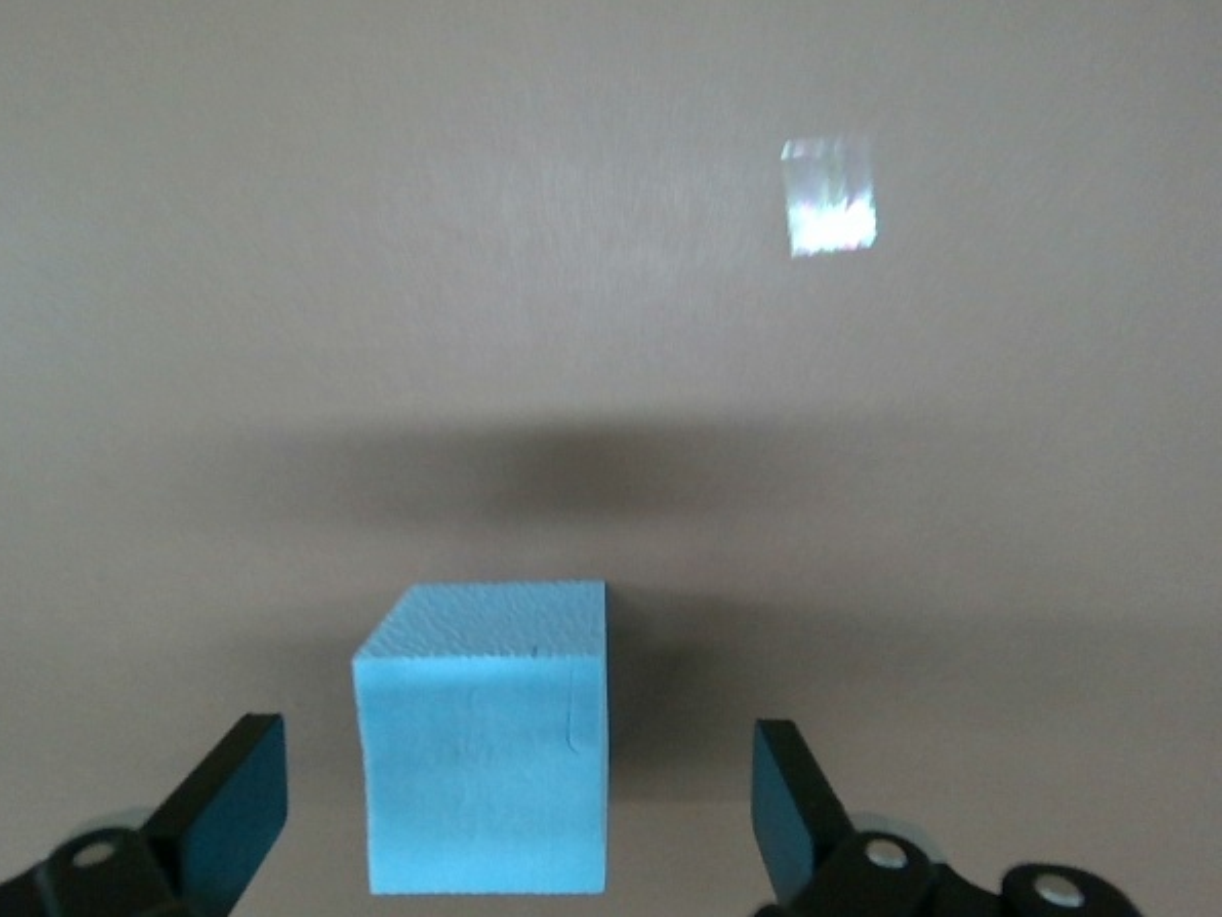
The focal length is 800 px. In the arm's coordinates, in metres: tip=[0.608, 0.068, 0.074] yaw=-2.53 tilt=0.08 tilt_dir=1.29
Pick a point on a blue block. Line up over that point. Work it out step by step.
Blue block: at (486, 755)
Going straight down, the gripper lands at: (535, 679)
Offset right in the image ≈ -0.012 m
Offset up in the image ≈ -0.019 m
Image right, in the arm's axes = (cos(yaw), sin(yaw)) = (cos(-2.53), sin(-2.53)) = (-0.819, -0.574)
Image up, in the arm's axes = (-sin(yaw), cos(yaw)) = (0.574, -0.819)
Move = offset right × image right + offset up × image up = -0.012 × (-0.819, -0.574) + (-0.019) × (0.574, -0.819) = (-0.001, 0.022) m
Target = tip + move = (0.608, 0.068) + (-0.001, 0.022) = (0.607, 0.090) m
Length of the move = √((-0.001)² + 0.022²) = 0.022 m
Already lined up (within 0.02 m)? 0.022 ≥ 0.02, so no
